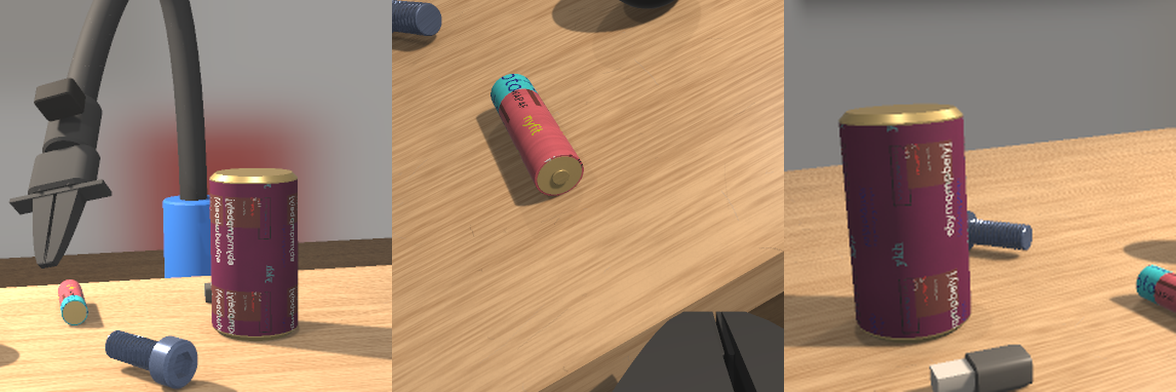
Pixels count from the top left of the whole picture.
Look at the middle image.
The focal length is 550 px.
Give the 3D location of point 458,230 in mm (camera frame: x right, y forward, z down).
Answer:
(-54, 239, 14)

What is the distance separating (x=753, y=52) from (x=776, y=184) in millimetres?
84

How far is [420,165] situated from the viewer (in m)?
0.276

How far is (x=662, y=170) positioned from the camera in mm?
223

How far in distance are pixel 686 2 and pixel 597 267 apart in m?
0.173

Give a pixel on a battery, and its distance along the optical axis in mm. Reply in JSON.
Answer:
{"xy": [537, 135], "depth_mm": 229}

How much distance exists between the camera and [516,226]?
9.04 inches

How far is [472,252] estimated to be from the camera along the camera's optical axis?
0.228 m

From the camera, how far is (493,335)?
0.655 feet

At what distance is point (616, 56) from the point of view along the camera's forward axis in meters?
0.286

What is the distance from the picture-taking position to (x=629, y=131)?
0.803ft

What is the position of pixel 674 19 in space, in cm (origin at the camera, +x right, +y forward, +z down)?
(4.7, 29.2, -9.7)

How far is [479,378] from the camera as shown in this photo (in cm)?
19.0
